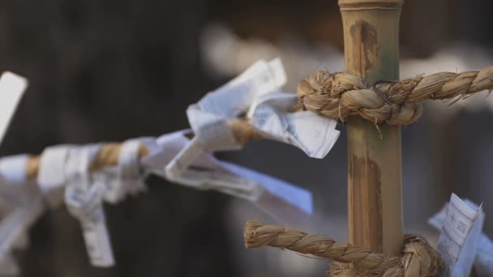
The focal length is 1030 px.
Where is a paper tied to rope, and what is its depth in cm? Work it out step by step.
Position in the image: (231, 179)
Edge pixels: (152, 150), (310, 210)
Size in the image = √((310 − 152)² + (210 − 150)²) = 169 px
Physical size ≈ 9.5 cm
Depth = focal length × physical size ÷ size in the image = 1030 × 9.5 ÷ 169 = 57.9 cm
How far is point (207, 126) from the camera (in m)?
0.54
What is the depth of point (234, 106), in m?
0.56
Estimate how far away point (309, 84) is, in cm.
49.0
